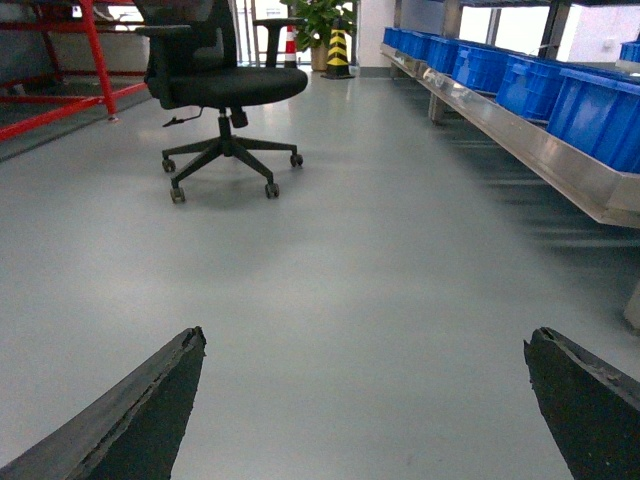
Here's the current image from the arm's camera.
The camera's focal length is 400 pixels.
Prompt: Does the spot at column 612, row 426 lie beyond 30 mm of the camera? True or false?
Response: True

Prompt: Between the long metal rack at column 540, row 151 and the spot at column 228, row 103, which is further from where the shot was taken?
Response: The spot at column 228, row 103, I'd say.

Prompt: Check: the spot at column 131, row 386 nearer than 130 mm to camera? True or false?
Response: True

